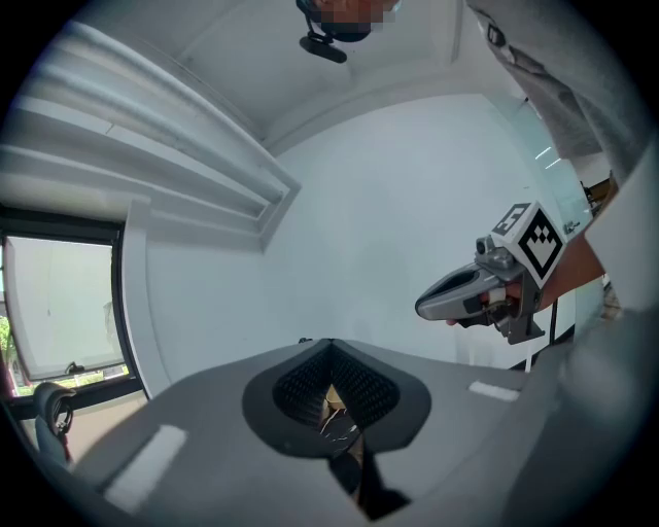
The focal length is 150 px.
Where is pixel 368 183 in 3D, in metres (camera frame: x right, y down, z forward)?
(0.290, -0.586, 1.056)

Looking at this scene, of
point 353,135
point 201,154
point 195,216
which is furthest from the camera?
point 353,135

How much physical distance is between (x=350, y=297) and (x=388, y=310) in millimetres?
276

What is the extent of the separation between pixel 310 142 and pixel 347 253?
113.9 cm

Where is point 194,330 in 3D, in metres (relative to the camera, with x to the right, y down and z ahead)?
(-0.723, 0.367, 0.640)

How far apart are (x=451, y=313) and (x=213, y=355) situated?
1.073 metres

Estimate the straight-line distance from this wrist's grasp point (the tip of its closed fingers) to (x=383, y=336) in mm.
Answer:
1050

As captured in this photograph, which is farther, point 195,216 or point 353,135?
point 353,135

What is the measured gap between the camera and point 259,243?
134.1 cm

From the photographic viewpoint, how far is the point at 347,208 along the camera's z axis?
1.103 meters

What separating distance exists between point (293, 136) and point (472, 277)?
1.894 metres

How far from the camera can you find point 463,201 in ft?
2.630

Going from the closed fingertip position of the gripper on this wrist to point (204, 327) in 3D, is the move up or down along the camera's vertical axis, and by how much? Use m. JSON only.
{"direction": "down", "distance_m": 0.314}

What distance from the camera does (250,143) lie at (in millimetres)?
710

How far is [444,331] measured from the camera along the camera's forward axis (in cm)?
84.9

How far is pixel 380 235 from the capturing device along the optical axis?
1.018m

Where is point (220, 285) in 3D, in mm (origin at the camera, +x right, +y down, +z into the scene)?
(-696, 147, 882)

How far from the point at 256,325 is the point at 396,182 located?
57.32 inches

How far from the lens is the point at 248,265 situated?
115.1cm

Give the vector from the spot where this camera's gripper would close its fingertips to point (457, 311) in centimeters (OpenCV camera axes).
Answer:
(13.3, 0.0, 2.8)

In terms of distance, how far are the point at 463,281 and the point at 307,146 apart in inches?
64.52

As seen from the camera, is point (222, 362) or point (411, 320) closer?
point (222, 362)

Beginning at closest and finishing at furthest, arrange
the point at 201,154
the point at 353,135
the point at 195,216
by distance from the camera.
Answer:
1. the point at 201,154
2. the point at 195,216
3. the point at 353,135

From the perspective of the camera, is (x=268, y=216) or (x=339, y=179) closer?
(x=339, y=179)

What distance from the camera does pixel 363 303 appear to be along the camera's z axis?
1.047 m

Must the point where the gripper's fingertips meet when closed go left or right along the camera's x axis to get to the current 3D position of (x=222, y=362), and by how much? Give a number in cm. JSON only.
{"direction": "left", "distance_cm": 63.3}

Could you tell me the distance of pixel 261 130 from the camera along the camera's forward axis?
5.148ft
